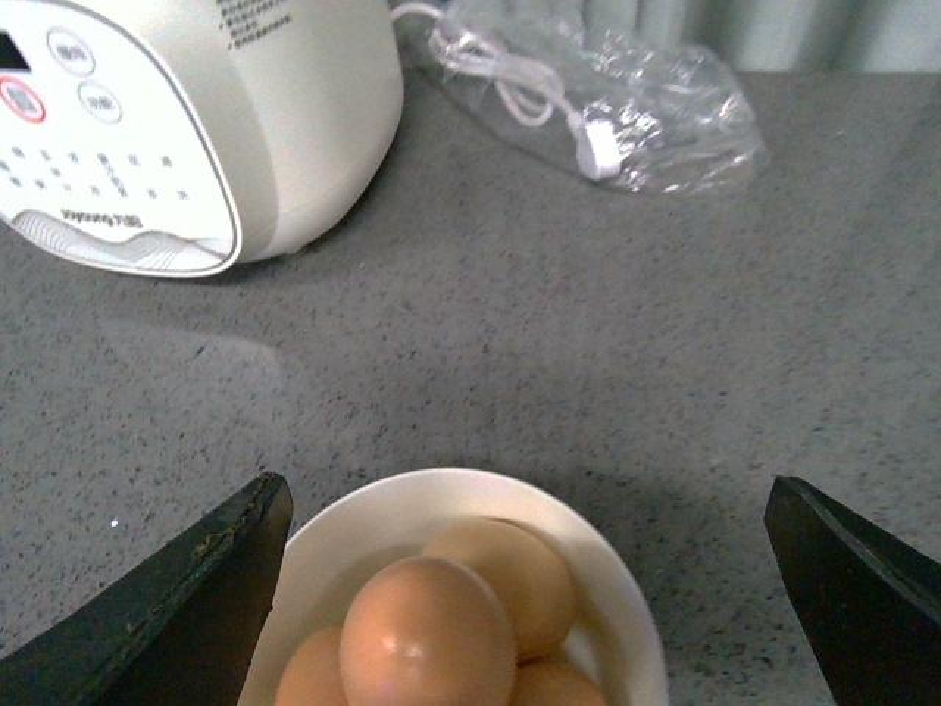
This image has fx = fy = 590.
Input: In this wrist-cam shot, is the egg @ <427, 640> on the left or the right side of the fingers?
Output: left
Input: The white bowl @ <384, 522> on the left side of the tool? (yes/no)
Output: Yes.
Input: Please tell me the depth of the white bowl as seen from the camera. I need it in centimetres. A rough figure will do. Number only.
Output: 19
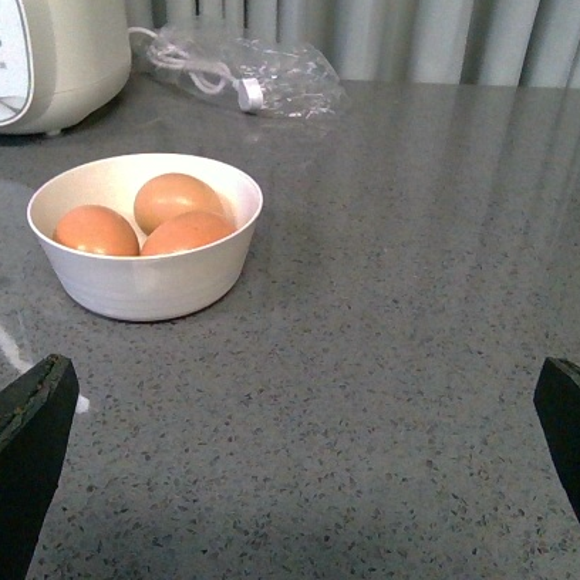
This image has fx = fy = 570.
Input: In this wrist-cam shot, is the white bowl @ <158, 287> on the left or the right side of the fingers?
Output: left
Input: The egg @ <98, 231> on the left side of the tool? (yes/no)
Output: Yes.
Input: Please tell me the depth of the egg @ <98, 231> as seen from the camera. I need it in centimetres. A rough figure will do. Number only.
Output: 28
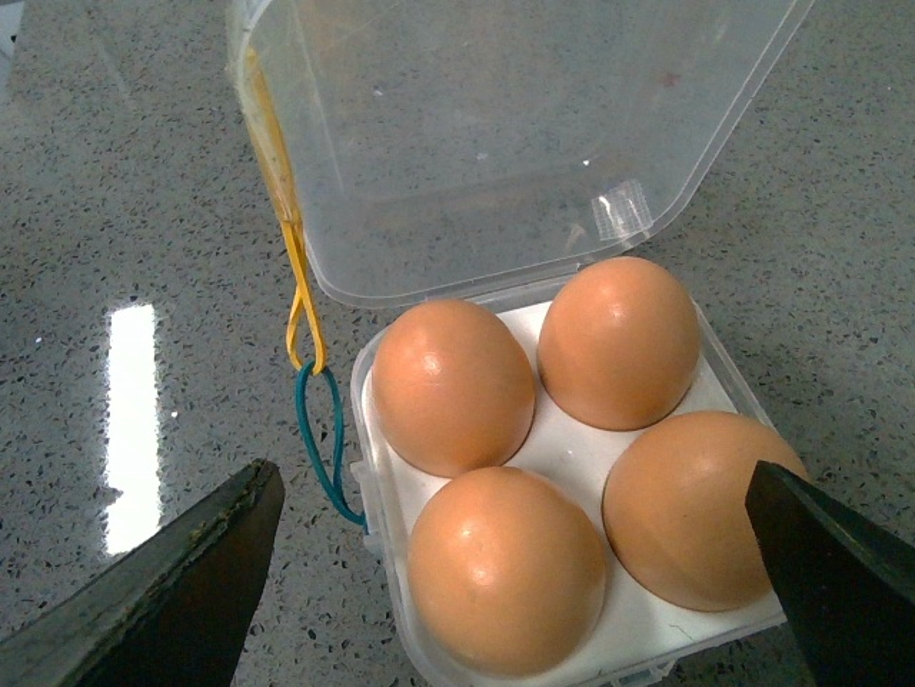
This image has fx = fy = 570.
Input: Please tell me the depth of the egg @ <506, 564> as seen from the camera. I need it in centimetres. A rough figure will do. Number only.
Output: 11
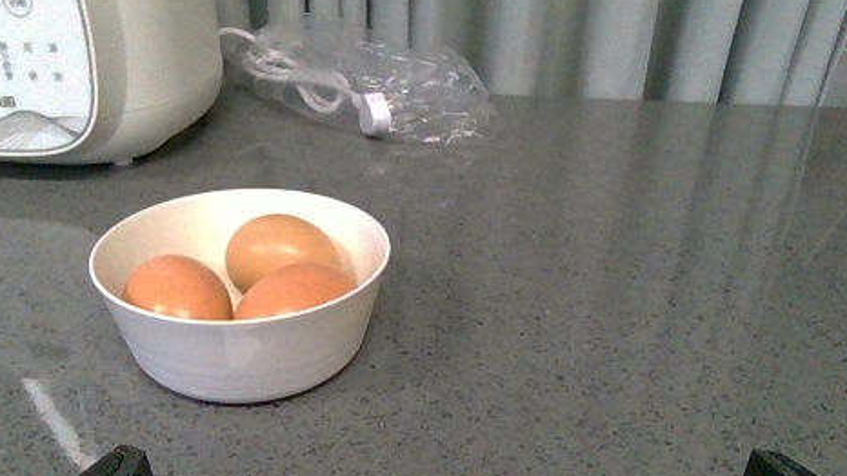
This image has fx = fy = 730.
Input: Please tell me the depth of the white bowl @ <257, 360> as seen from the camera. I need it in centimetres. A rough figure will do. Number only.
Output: 26
